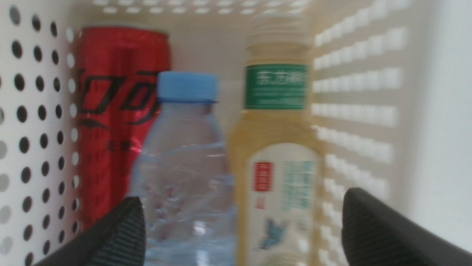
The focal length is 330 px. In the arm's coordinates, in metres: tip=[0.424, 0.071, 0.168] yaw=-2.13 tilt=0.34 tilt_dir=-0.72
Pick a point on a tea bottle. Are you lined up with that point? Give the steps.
Tea bottle: at (277, 162)
Spot straight below the gripper: (236, 182)
Error right in the image: about 0.024 m
Error up in the image: about 0.010 m
Image right, in the arm's axes = (cos(yaw), sin(yaw)) = (cos(-2.13), sin(-2.13)) = (-0.531, -0.848)
Image up, in the arm's axes = (-sin(yaw), cos(yaw)) = (0.848, -0.531)
Move = error right * image right + error up * image up = 0.024 * (-0.531, -0.848) + 0.010 * (0.848, -0.531) = (-0.004, -0.026) m
New position = tip + move = (0.424, 0.071) + (-0.004, -0.026) = (0.420, 0.045) m
Length of the move = sqrt((-0.004)^2 + (-0.026)^2) = 0.026 m
Lined up (within 0.02 m)? 0.026 >= 0.02, so no
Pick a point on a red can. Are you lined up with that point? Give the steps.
Red can: at (122, 103)
Spot straight below the gripper: (236, 182)
Error right in the image: about -0.069 m
Error up in the image: about 0.049 m
Image right, in the arm's axes = (cos(yaw), sin(yaw)) = (cos(-2.13), sin(-2.13)) = (-0.531, -0.848)
Image up, in the arm's axes = (-sin(yaw), cos(yaw)) = (0.848, -0.531)
Move = error right * image right + error up * image up = -0.069 * (-0.531, -0.848) + 0.049 * (0.848, -0.531) = (0.078, 0.032) m
New position = tip + move = (0.424, 0.071) + (0.078, 0.032) = (0.502, 0.103) m
Length of the move = sqrt(0.078^2 + 0.032^2) = 0.084 m
Lined up (within 0.02 m)? 0.084 >= 0.02, so no
